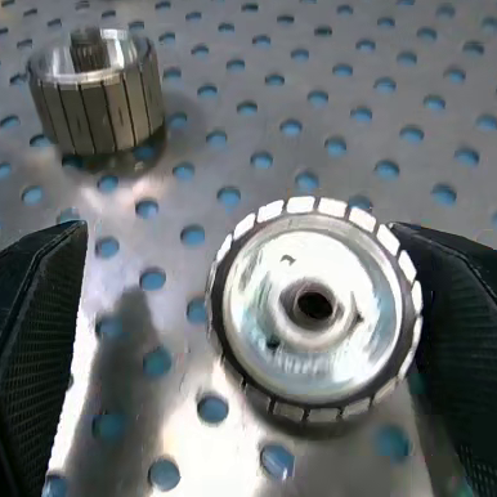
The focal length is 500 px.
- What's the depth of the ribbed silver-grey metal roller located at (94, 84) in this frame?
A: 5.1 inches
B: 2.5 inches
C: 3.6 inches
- A
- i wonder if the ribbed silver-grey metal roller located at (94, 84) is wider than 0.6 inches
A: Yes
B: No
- A
